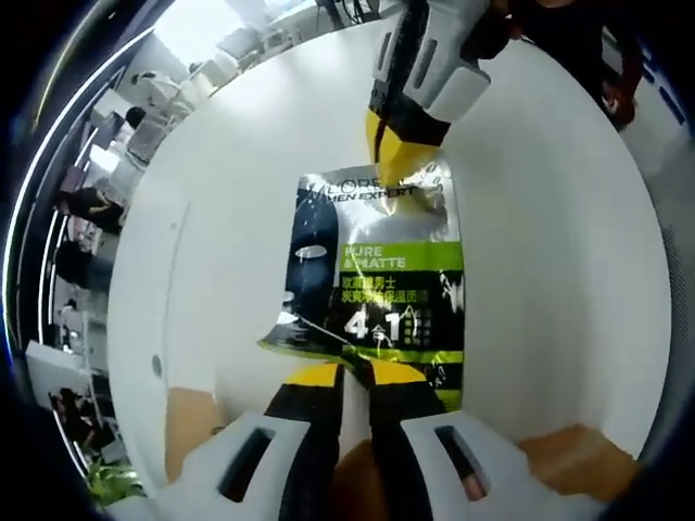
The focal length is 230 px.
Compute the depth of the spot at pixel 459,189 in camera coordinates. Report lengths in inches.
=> approx. 5.5 inches
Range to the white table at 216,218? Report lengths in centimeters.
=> approx. 22.3 centimeters
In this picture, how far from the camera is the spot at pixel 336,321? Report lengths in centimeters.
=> approx. 14.3 centimeters
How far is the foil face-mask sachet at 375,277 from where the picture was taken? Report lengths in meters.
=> approx. 0.143 meters
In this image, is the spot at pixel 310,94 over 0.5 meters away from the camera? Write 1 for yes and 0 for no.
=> 0
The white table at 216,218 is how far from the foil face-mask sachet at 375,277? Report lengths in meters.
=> approx. 0.196 meters
